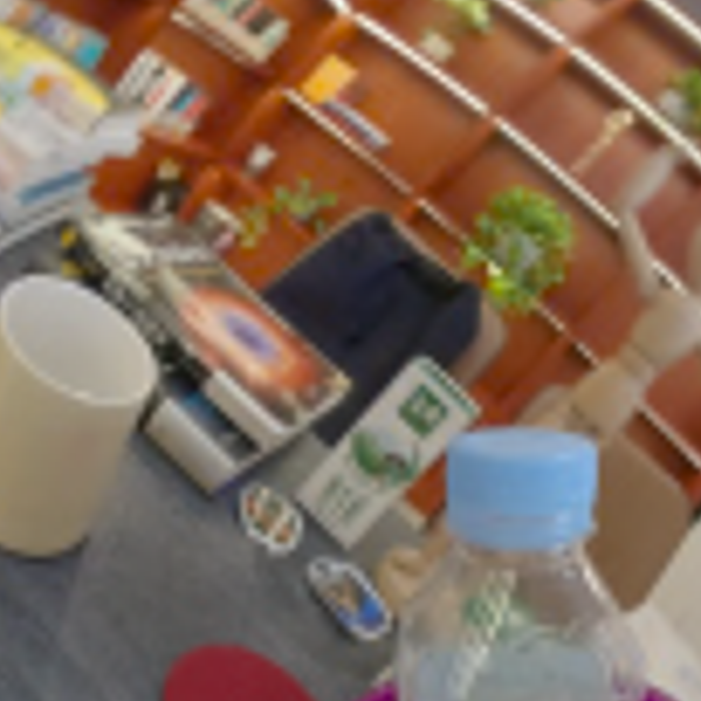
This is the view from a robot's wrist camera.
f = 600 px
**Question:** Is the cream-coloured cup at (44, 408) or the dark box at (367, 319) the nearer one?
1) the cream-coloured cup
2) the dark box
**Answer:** 1

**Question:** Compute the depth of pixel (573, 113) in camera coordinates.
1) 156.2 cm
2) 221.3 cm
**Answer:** 2

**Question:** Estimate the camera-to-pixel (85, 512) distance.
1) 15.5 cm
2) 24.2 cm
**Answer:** 2

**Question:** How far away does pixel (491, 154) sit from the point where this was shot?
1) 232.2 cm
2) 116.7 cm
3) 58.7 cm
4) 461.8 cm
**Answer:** 1

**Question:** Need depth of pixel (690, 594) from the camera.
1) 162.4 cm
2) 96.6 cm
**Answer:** 2

